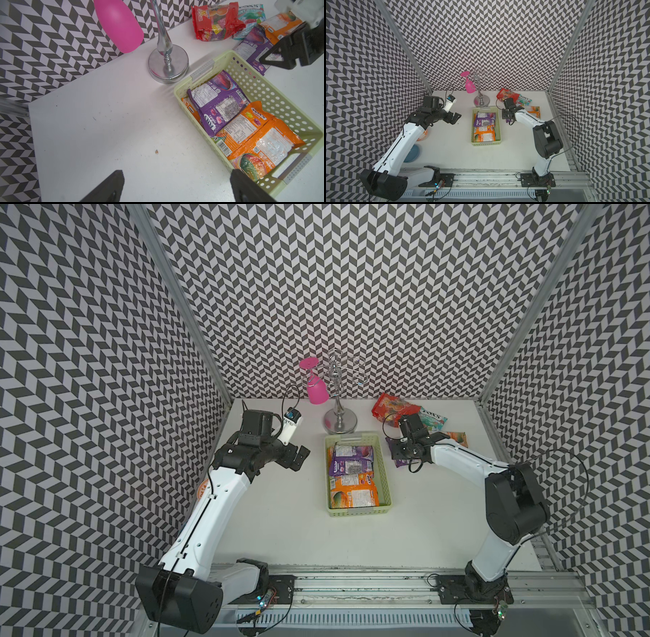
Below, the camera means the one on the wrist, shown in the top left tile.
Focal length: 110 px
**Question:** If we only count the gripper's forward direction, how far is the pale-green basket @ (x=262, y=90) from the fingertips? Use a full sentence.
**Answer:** In the pointing direction, the distance still to close between the jaws and the pale-green basket @ (x=262, y=90) is 9.0 inches.

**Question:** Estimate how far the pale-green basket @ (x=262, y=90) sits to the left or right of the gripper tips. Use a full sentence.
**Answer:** The arm's lateral step to align the jaws with the pale-green basket @ (x=262, y=90) is 9.6 inches to the right.

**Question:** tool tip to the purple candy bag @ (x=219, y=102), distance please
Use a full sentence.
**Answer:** The Euclidean distance from the gripper fingertips to the purple candy bag @ (x=219, y=102) is 10.4 inches.

